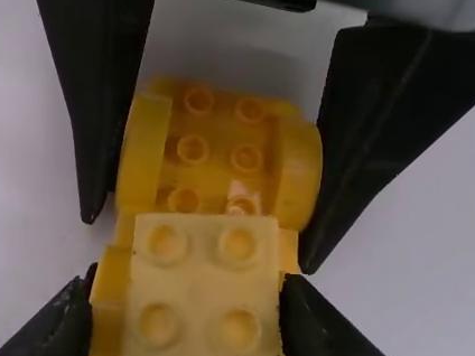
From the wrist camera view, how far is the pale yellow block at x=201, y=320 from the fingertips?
Around 0.8 centimeters to the pale yellow block at x=201, y=320.
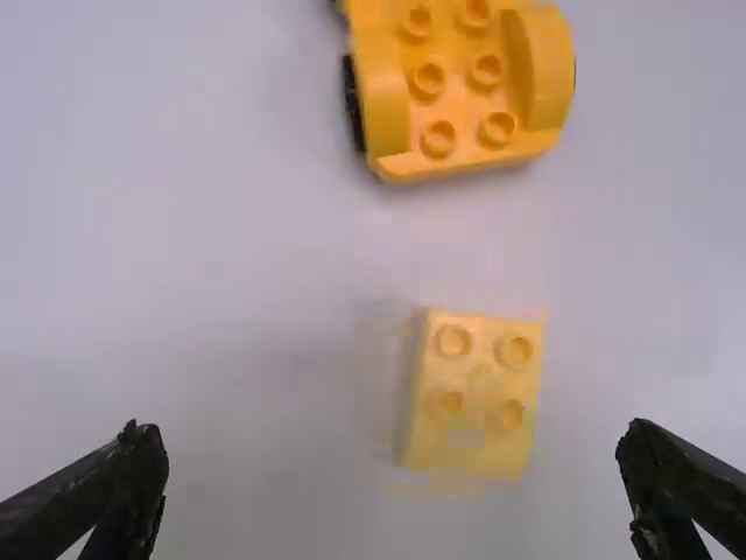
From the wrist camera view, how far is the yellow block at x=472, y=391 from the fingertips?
Around 3.3 centimeters to the yellow block at x=472, y=391.
